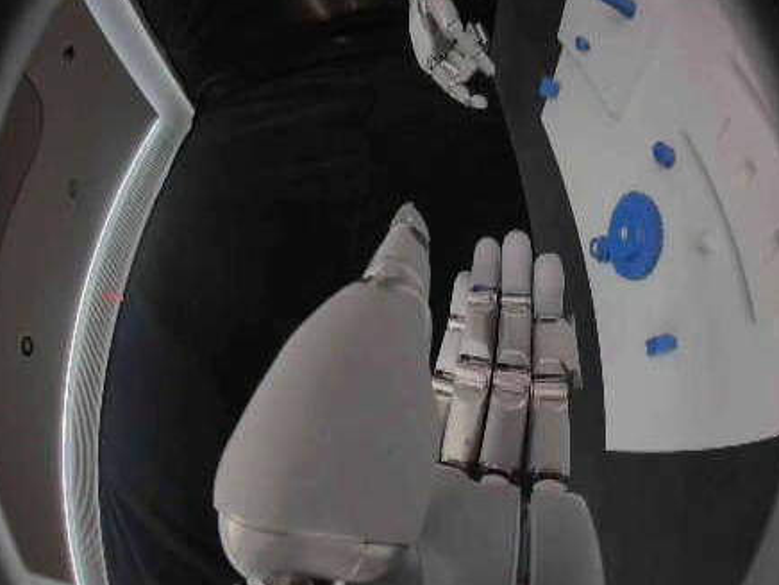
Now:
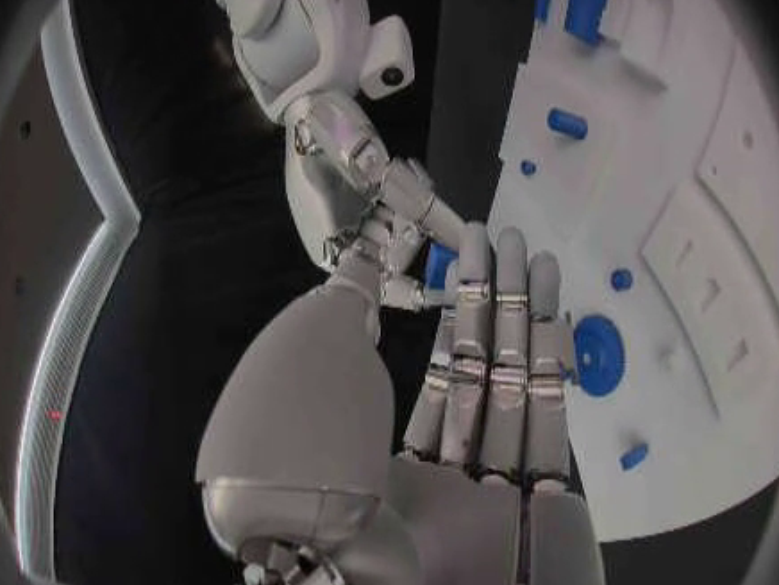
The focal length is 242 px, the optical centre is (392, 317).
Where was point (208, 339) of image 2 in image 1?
[261, 214]
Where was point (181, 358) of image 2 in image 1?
[235, 234]
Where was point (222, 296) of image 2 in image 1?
[276, 175]
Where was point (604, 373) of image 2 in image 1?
[642, 252]
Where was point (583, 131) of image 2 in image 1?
[632, 11]
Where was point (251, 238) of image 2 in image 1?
[305, 122]
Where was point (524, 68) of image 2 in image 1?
out of view
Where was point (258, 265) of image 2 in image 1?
[312, 147]
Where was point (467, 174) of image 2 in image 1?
[527, 60]
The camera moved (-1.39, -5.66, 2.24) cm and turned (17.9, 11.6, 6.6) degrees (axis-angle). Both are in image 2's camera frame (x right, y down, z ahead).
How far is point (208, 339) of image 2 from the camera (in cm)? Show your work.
In image 1: (261, 214)
Lens distortion: too large to triangulate
Depth: about 68.7 cm
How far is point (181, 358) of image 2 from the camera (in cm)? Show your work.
In image 1: (235, 234)
Lens distortion: too large to triangulate
Depth: about 63.5 cm
